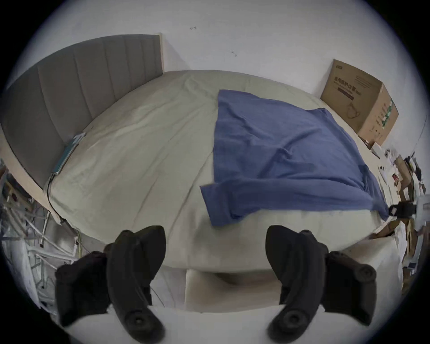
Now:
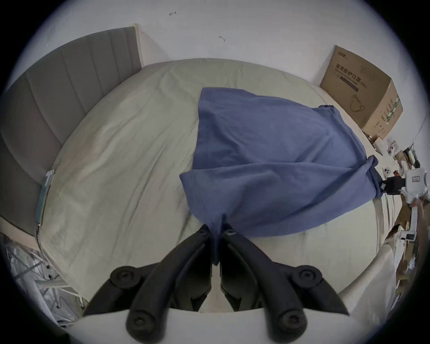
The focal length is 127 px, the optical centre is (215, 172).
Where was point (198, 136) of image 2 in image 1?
[218, 116]
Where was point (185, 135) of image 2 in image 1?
[209, 114]
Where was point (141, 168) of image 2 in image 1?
[176, 128]
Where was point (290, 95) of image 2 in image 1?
[289, 101]
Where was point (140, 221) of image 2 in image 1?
[174, 155]
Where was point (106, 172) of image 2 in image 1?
[145, 130]
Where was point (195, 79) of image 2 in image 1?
[213, 84]
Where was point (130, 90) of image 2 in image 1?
[158, 87]
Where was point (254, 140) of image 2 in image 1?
[257, 121]
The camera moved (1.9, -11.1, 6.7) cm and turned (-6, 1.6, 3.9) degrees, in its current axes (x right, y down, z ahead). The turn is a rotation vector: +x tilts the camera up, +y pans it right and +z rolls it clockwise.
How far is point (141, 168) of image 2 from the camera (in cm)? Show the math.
Same point in image 1: (176, 128)
Lens distortion: too large to triangulate
Estimated depth ≈ 18.2 cm
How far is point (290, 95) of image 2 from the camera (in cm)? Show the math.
Same point in image 1: (289, 101)
Lens distortion: too large to triangulate
Estimated depth ≈ 38.0 cm
